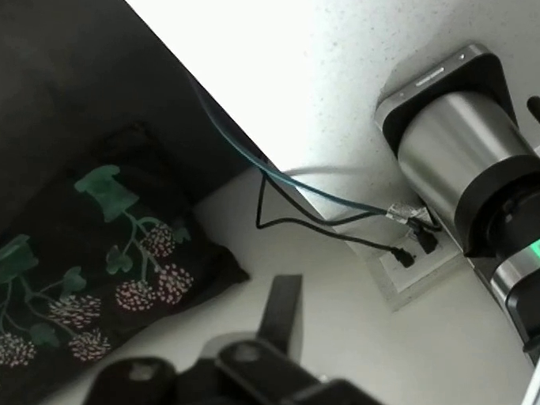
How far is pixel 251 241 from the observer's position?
1.14m

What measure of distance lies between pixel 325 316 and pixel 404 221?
224 millimetres

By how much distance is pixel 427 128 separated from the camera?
2.316 feet

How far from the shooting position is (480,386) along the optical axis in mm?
752

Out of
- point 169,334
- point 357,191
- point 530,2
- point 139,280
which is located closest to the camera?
point 530,2

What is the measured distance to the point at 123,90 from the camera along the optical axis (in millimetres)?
1069

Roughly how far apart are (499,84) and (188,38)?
1.282 feet

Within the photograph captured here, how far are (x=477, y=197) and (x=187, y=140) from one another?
682mm

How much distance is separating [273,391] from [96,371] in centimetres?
115.8

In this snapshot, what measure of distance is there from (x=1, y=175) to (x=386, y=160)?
0.71 m

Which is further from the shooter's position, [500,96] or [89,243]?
[89,243]

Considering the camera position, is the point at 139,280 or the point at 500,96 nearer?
the point at 500,96

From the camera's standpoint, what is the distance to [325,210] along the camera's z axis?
83.8 centimetres

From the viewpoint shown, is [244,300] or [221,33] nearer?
[221,33]

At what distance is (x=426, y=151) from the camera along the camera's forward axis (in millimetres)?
701

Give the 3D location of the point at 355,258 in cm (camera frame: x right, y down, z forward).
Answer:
(14.7, 9.6, 98.2)

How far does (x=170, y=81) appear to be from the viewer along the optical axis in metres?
1.08

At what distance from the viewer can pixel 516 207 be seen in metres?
0.58

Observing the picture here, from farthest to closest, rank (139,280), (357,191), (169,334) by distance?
(169,334)
(139,280)
(357,191)

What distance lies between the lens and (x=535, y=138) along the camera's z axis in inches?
34.37

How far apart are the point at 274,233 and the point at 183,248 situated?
0.574 ft

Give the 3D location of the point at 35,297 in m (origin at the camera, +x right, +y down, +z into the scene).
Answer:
(-0.413, 0.172, 1.087)

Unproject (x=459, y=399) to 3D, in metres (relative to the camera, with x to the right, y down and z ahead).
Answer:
(0.260, 0.271, 0.756)
